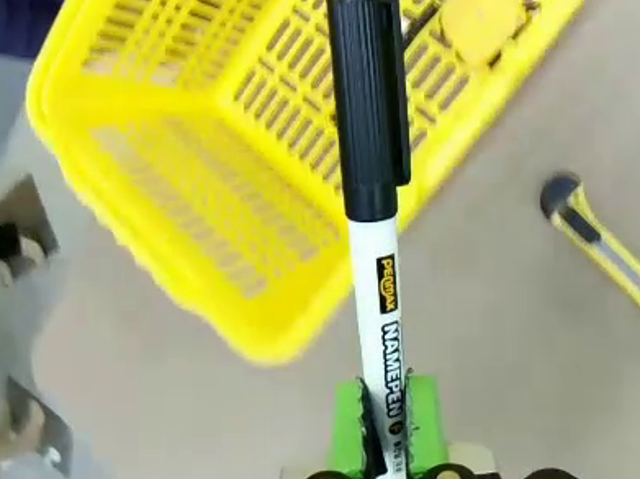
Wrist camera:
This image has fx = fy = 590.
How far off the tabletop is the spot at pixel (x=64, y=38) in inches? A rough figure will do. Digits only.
7
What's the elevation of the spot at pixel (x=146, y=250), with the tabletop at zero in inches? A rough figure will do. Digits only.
8
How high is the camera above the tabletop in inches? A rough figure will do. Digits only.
18
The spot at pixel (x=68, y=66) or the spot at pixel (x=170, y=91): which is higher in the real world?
spot at pixel (x=68, y=66)
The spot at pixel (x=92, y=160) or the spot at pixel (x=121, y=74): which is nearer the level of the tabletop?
spot at pixel (x=121, y=74)
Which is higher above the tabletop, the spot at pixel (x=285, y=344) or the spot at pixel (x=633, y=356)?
spot at pixel (x=285, y=344)
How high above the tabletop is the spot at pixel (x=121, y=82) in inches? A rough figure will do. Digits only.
5
